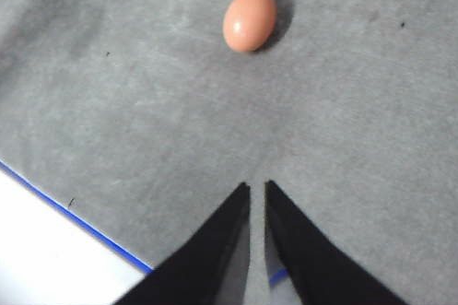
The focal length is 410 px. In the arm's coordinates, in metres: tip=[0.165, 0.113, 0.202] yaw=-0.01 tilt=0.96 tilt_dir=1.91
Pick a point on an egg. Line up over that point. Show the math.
Egg: pixel (251, 15)
Spot straight below the gripper: (376, 267)
Gap right in the picture ≈ -0.069 m
Gap up in the picture ≈ 0.192 m
Picture right, in the arm's axes = (cos(yaw), sin(yaw)) = (cos(-0.01), sin(-0.01)) = (1.000, -0.010)
Picture up, in the arm's axes = (-sin(yaw), cos(yaw)) = (0.010, 1.000)
Move = gap right × picture right + gap up × picture up = -0.069 × (1.000, -0.010) + 0.192 × (0.010, 1.000) = (-0.067, 0.193) m
New position = tip + move = (0.165, 0.113) + (-0.067, 0.193) = (0.098, 0.306) m
Length of the move = √((-0.067)² + 0.193²) = 0.204 m
Lined up before moving (within 0.02 m)? 0.204 ≥ 0.02, so no
